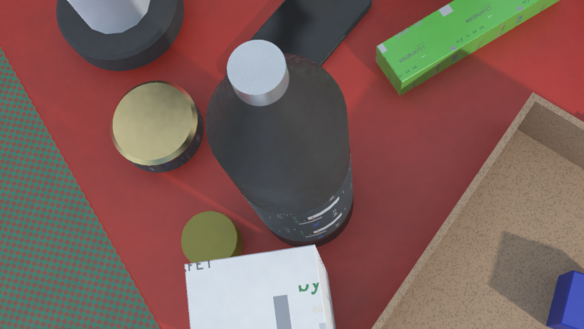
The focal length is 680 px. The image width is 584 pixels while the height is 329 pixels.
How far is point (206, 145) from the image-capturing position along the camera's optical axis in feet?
2.185

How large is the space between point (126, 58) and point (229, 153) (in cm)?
31.2

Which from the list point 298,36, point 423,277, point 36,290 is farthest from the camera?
point 36,290

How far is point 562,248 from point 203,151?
342mm

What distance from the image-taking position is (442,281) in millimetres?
605

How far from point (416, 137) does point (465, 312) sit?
6.54 inches

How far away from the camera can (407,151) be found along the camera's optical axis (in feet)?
2.112

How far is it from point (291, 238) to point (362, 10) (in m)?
0.248

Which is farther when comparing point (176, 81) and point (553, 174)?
point (176, 81)

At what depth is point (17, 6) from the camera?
731mm

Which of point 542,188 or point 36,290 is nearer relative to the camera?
point 542,188

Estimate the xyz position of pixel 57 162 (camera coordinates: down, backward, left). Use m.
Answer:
(-0.004, -1.557, 0.537)

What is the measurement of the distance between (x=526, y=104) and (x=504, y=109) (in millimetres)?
78

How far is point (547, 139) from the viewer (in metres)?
0.614

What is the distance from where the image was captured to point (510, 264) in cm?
60.3

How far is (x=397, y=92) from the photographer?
658 millimetres

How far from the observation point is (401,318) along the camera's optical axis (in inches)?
23.63

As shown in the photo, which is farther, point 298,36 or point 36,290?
point 36,290

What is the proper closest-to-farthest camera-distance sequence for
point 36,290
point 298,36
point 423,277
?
point 423,277 < point 298,36 < point 36,290

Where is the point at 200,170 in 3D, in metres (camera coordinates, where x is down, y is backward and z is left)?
(0.006, -0.660, 0.089)

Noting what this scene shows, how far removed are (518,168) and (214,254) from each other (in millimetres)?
288

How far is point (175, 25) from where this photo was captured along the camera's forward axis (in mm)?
684

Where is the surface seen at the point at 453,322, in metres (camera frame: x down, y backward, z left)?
(0.138, -0.595, -0.141)
